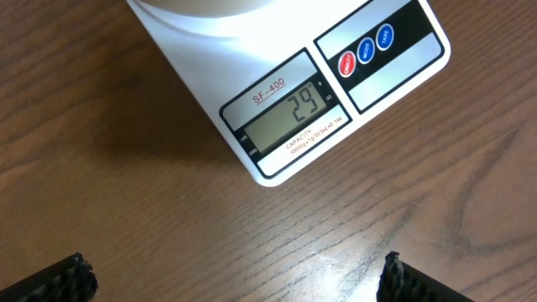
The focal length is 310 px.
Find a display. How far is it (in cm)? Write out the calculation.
Location: (304, 103)
Edge pixels: (252, 140), (319, 93)
Apparent size = sqrt((319 - 252)^2 + (140 - 93)^2) = 82 px
Actual size: about 5.2 cm
Distance = focal length * actual size / apparent size = 310 * 5.2 / 82 = 19.7 cm
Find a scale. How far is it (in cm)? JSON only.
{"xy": [293, 69], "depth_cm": 19.0}
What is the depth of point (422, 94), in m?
0.208
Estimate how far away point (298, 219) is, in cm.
21.4
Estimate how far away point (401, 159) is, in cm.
21.0
